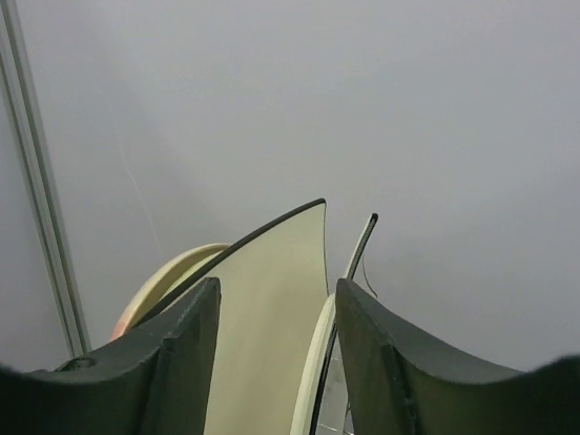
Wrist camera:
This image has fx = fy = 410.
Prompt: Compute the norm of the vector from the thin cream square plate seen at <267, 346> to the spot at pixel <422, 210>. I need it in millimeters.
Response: approximately 259 mm

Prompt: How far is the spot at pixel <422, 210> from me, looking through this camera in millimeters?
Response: approximately 457 mm

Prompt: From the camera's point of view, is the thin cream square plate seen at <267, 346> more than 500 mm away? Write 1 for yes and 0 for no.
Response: 0

